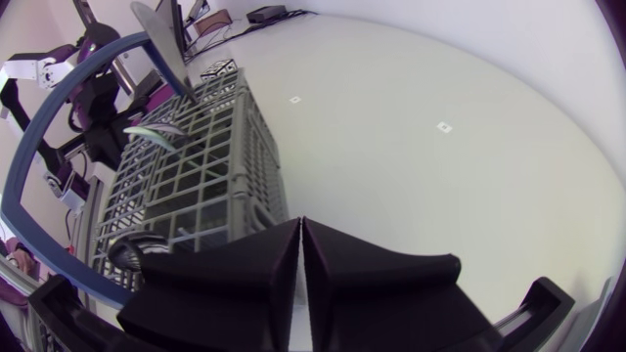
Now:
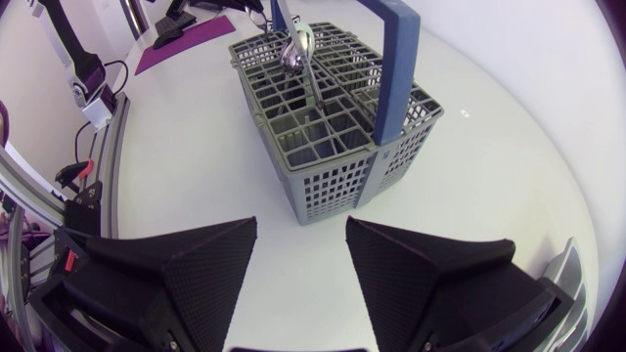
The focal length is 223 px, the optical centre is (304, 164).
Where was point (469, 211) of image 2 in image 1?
hidden
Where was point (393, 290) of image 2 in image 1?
on the gripper
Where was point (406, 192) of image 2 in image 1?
hidden
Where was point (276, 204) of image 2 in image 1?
hidden
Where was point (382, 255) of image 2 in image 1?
on the gripper
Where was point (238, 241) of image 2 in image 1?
on the gripper
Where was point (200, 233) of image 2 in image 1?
on the gripper
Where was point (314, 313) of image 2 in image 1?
out of view
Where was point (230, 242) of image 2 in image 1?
on the gripper
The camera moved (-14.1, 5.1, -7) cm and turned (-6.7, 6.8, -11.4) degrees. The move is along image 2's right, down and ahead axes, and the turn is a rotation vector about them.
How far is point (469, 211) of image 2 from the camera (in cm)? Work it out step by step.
Match in image 1: hidden, so can't triangulate
Depth by eye ≈ 22.9 cm
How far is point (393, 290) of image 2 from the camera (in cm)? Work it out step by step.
Match in image 1: it moves with the camera, so can't triangulate
Depth by eye ≈ 6.3 cm
